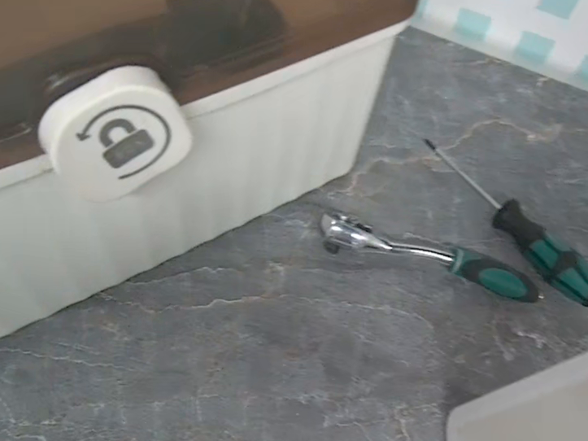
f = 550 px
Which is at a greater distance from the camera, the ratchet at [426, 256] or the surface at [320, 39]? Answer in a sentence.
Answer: The ratchet at [426, 256] is the more distant one.
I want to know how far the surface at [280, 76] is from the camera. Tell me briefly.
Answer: Looks like 25.2 cm.
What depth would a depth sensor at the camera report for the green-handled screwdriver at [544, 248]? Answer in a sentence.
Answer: I'd say 35.3 cm.
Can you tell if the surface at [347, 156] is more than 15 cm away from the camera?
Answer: Yes
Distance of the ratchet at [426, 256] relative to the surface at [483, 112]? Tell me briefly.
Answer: Just about 15.4 cm.
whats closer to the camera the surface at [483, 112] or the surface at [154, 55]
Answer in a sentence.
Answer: That would be the surface at [154, 55].
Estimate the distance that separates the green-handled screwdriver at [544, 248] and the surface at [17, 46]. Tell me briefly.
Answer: 31.1 cm or so.
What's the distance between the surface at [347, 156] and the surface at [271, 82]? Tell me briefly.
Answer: Roughly 12.1 cm in a straight line.
